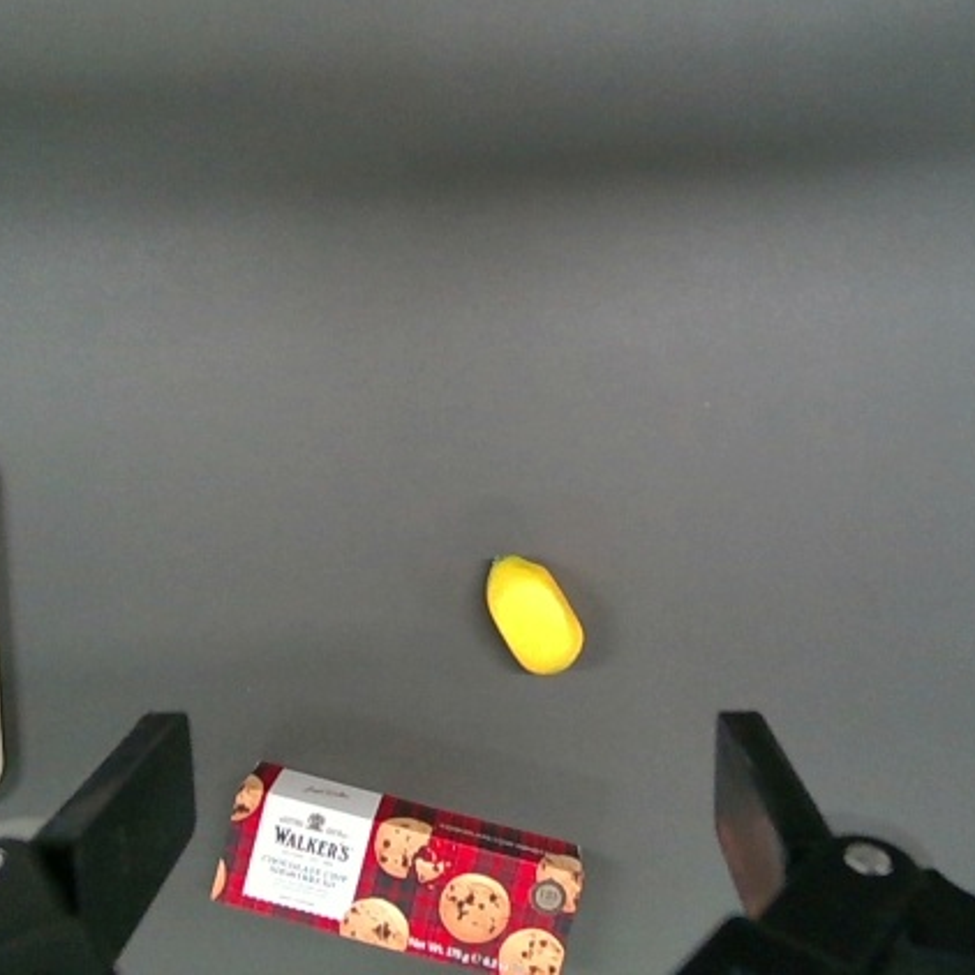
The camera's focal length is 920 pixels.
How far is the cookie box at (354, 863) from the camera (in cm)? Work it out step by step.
Real size: about 21.5 cm
Edge pixels: (231, 831), (571, 920)
Size in pixels = sqrt((571 - 231)^2 + (920 - 831)^2) = 351 px
Distance from the camera = focal length * real size / size in pixels = 920 * 21.5 / 351 = 56.4 cm
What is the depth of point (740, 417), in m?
0.598
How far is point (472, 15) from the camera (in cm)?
60.7
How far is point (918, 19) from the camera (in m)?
0.590
